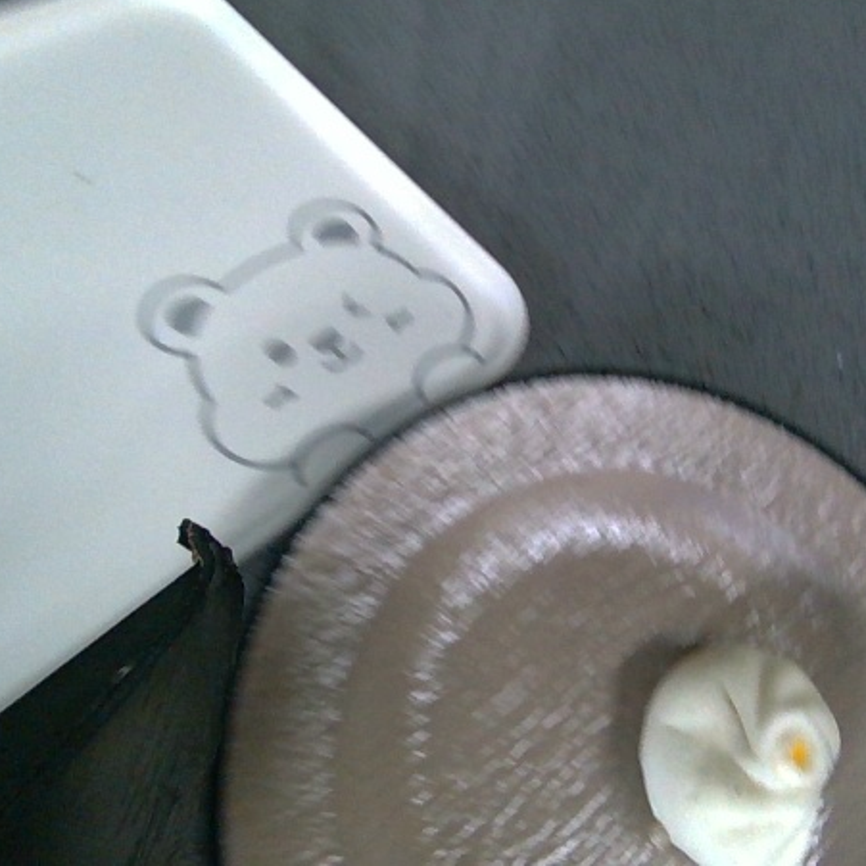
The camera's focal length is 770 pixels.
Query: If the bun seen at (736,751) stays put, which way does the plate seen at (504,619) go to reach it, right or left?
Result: Right
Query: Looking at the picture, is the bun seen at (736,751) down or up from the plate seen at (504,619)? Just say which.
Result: Down
